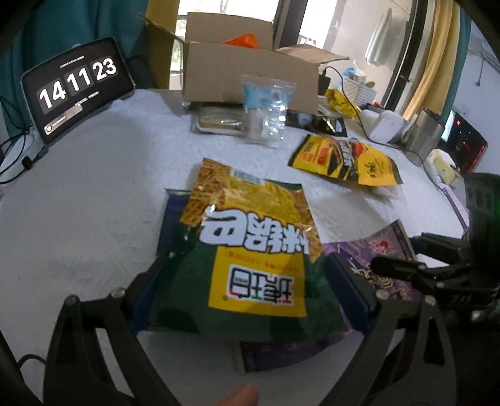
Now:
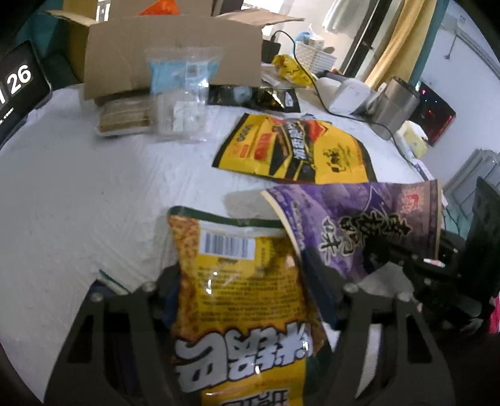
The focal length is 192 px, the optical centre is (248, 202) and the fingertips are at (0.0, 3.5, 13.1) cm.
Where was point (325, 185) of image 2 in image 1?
[365, 185]
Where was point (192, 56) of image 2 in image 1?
[274, 85]
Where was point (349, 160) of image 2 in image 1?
[383, 170]
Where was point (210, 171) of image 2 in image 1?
[286, 167]
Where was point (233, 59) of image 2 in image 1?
[298, 90]
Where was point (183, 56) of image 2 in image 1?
[269, 85]
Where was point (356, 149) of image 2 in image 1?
[388, 163]
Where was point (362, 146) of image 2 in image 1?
[392, 161]
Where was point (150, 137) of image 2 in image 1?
[239, 139]
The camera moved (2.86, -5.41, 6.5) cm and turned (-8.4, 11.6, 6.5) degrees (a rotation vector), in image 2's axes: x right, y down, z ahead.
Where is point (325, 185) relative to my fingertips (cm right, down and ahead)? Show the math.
In image 1: (365, 185)
Lens distortion: too large to triangulate
Depth by eye ≈ 15.0 cm
Right of the camera ≈ 6.4 cm
Down from the camera ≈ -1.4 cm
Offset = (right, down, depth) − fingertips = (6.4, -1.4, 15.0) − (0.0, 3.5, 13.1) = (6.4, -4.9, 1.9) cm
Between the fingers? no
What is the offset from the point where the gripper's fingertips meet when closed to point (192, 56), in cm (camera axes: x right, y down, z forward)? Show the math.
In image 1: (274, 85)
Lens distortion: too large to triangulate
Depth by eye ≈ 14.5 cm
Right of the camera ≈ -5.6 cm
Down from the camera ≈ -14.7 cm
Offset = (right, down, depth) − fingertips = (-5.6, -14.7, 14.5) − (0.0, 3.5, 13.1) = (-5.6, -18.2, 1.4) cm
Between the fingers? no
